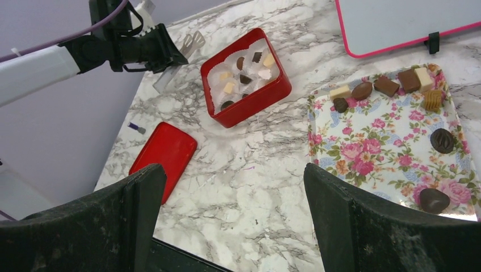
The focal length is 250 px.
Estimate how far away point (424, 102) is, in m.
0.363
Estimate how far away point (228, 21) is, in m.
0.754
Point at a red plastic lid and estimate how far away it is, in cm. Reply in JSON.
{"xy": [169, 148], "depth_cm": 65.3}
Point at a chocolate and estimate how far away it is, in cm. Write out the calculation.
Location: (441, 136)
Endpoints: (442, 128), (442, 153)
Span in the image = 153 - 128 = 25 px
Physical span ~ 3.5 cm
Distance = focal length * physical span / span in the image = 250 * 3.5 / 25 = 35.0 cm
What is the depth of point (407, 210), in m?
0.078
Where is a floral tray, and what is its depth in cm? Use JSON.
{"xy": [370, 144], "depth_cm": 39.9}
